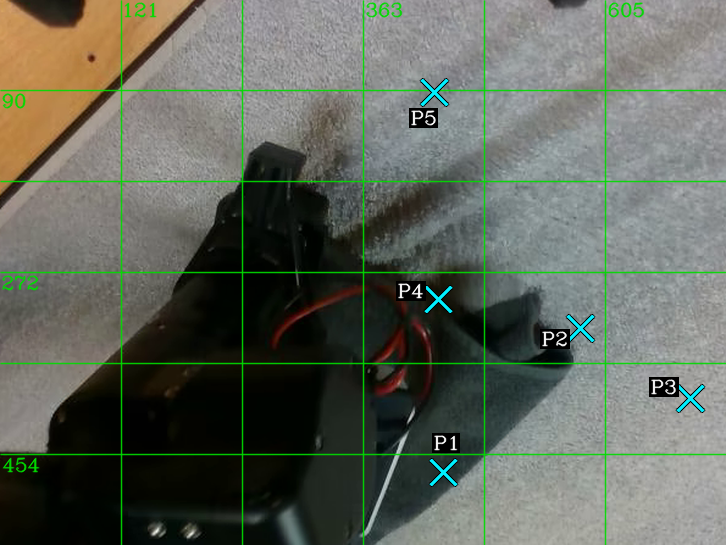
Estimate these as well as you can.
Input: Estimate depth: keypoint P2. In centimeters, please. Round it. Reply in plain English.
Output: Looking through the camera, keypoint P2 is about 40 cm away.
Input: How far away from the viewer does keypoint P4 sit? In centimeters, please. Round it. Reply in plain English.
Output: From where the picture was taken, keypoint P4 is about 41 cm away.
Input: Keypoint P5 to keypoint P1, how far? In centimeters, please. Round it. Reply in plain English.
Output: The distance of keypoint P5 from keypoint P1 is about 20 cm.
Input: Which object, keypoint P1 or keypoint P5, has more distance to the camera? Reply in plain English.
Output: Between keypoint P1 and keypoint P5, the one lying at greater depth is keypoint P1.
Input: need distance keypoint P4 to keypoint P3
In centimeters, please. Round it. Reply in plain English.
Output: Straight-line distance, keypoint P4 to keypoint P3: 15 cm.
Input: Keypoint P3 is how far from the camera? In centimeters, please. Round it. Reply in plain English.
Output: The distance from the camera to keypoint P3 comes out to 41 cm.
